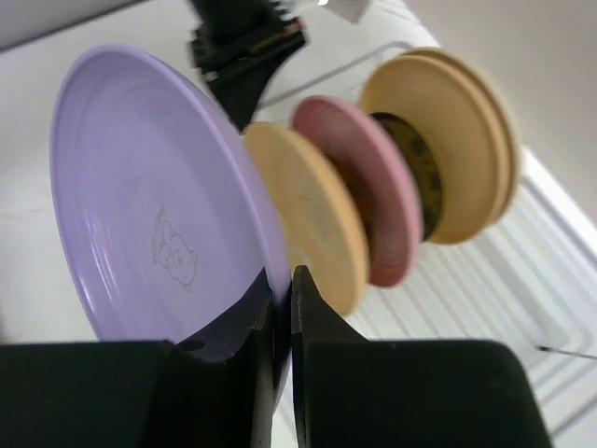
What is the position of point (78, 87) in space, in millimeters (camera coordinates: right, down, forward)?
(-104, -65, 171)

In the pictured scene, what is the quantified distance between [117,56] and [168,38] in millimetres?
482

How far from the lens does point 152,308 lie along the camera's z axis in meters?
0.20

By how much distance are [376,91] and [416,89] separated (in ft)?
0.18

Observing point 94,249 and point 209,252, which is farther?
point 94,249

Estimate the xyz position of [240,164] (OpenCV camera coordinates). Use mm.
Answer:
(-19, -19, 114)

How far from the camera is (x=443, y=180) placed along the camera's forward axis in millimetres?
354

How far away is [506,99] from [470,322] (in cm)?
31.1

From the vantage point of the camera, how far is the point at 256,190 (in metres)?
0.12

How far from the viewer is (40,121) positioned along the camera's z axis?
0.50 metres

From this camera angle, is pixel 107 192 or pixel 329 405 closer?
pixel 329 405

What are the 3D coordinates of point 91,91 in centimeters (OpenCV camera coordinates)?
(-9.7, -6.3, 17.1)

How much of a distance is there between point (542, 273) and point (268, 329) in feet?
1.56

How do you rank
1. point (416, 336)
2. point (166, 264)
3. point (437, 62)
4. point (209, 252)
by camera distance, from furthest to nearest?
point (416, 336)
point (437, 62)
point (166, 264)
point (209, 252)

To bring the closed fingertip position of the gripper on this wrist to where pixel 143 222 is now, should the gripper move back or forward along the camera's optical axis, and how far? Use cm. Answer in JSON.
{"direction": "forward", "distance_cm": 4.7}

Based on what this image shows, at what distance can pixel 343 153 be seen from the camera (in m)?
0.32

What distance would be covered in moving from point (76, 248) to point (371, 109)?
30.5 centimetres

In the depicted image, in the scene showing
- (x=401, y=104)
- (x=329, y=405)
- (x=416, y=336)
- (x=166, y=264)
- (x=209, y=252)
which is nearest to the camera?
(x=329, y=405)

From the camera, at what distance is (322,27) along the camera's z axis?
1.876 feet

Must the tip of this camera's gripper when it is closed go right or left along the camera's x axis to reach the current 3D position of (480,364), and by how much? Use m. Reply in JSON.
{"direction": "right", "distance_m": 0.021}

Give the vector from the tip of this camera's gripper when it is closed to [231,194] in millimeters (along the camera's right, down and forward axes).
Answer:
(-23, -32, 1)

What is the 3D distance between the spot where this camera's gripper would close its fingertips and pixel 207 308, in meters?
0.05

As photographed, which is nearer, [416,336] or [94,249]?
[94,249]

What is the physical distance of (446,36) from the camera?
55.1 cm

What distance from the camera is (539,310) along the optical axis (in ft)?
1.43

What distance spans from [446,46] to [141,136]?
0.54 m

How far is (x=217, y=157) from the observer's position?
0.482 feet
